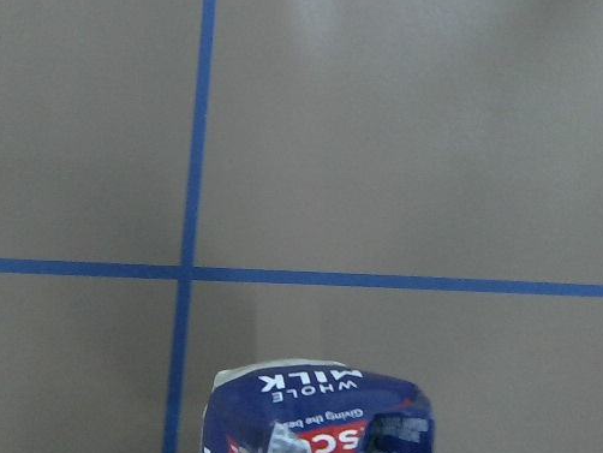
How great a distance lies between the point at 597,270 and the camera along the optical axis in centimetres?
45.9

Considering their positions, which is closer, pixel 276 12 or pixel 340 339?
pixel 340 339

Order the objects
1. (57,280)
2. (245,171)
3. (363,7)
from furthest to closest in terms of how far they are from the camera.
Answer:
(363,7)
(245,171)
(57,280)

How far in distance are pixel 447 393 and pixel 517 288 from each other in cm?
10.1

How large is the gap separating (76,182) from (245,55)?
163 millimetres

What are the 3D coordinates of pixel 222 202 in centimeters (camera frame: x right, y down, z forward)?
(-6.0, -1.8, 42.4)

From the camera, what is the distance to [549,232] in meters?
0.458

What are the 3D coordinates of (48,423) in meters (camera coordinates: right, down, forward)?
(-0.171, 0.133, 0.379)

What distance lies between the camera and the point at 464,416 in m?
0.422

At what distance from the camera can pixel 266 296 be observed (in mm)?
416

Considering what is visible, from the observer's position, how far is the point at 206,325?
1.333 ft

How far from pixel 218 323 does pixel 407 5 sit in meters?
0.309

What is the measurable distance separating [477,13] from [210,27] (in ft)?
0.758

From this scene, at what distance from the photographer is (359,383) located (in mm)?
237

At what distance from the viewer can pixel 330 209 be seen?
17.13 inches

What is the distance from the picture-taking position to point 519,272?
0.449 metres

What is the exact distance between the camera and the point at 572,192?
468mm

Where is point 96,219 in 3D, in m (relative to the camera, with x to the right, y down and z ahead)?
(-0.149, -0.005, 0.408)

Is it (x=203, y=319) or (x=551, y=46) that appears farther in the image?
(x=551, y=46)

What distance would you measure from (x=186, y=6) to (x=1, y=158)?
7.21 inches

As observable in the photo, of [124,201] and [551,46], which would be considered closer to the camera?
[124,201]

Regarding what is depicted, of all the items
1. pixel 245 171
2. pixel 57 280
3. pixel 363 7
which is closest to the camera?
pixel 57 280

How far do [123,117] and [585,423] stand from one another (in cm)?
42.8
